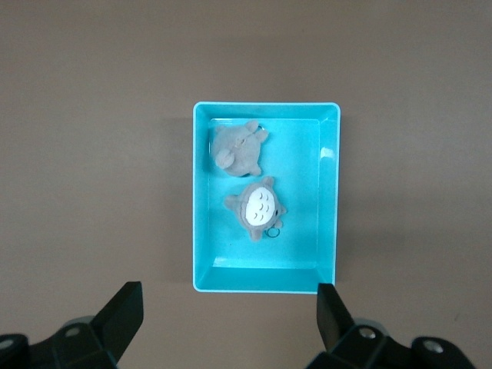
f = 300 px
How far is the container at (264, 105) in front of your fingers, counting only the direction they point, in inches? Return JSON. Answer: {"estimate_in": 13.7}
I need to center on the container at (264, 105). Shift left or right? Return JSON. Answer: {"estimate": "right"}
